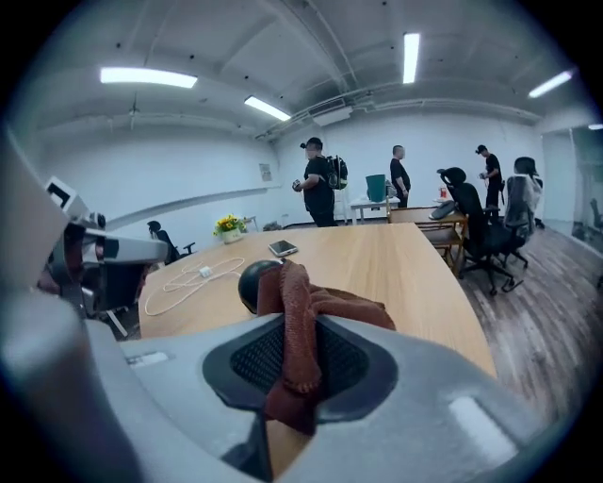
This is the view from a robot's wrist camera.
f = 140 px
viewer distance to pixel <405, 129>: 2.44 meters.
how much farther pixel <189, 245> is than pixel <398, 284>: 1.74 meters.
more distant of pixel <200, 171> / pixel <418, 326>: Pixel <200, 171>.
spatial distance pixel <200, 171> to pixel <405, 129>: 4.77 meters.
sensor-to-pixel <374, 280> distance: 0.25 meters.
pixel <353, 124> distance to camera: 3.00 meters.
